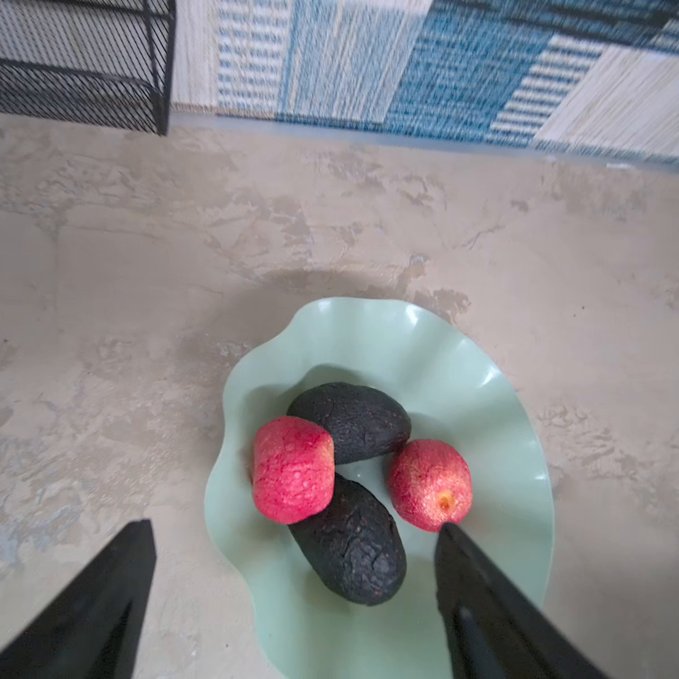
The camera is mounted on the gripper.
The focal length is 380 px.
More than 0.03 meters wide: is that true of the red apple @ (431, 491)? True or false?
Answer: True.
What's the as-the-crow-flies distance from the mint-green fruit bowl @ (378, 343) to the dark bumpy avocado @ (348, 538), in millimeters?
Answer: 133 millimeters.
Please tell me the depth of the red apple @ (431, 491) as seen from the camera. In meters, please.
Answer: 0.251 meters.
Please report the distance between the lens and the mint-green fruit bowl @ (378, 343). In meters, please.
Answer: 0.297 meters.
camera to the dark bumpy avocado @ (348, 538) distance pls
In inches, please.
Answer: 8.9 inches.
